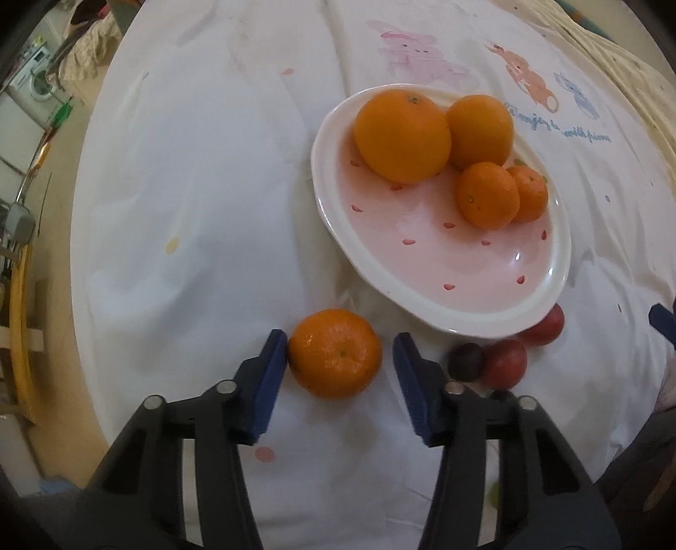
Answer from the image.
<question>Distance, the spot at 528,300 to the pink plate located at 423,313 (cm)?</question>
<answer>8.0</answer>
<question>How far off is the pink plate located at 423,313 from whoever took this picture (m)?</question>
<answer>0.116</answer>
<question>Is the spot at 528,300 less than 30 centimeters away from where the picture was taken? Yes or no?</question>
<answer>Yes.</answer>
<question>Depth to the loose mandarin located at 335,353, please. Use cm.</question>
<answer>10.4</answer>
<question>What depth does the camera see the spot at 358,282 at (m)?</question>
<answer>0.139</answer>
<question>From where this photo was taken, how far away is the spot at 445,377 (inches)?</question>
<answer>3.2</answer>
